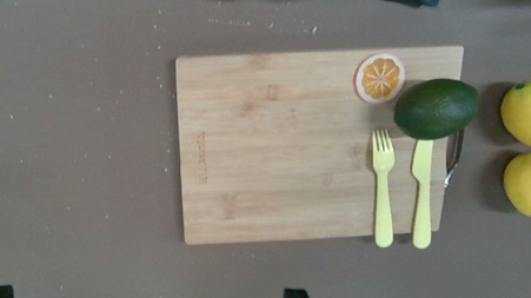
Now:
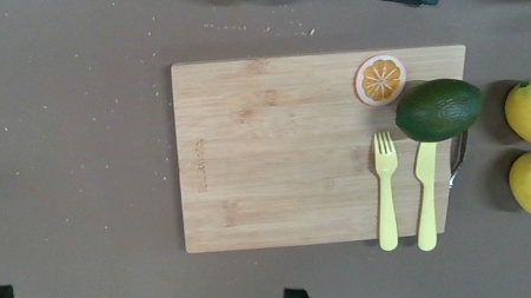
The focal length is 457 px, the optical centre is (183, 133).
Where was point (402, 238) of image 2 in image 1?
[397, 235]
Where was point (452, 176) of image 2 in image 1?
[448, 175]
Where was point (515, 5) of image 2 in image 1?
[513, 8]
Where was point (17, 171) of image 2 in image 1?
[20, 159]
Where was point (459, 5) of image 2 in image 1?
[459, 7]
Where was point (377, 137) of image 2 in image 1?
[375, 134]
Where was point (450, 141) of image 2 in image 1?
[446, 140]
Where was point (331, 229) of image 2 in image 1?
[328, 224]
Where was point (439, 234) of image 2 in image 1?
[434, 233]
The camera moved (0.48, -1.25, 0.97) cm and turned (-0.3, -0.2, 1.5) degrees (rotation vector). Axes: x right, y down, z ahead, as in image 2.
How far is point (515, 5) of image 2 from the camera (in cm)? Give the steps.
Same point in image 1: (513, 8)
Lens distortion: small
With the camera's turn undone = (513, 8) rotated by (0.3, 0.2, -1.5) degrees = (512, -4)
Disparity in y = -4 − 5 = -9 px, too small to triangulate
Depth by eye ≈ 50.2 cm
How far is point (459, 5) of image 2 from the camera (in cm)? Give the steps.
Same point in image 1: (459, 7)
Lens distortion: small
With the camera's turn undone = (459, 7) rotated by (0.3, 0.2, -1.5) degrees = (458, -3)
Disparity in y = -3 − 5 = -8 px, too small to triangulate
Depth by eye ≈ 50.1 cm
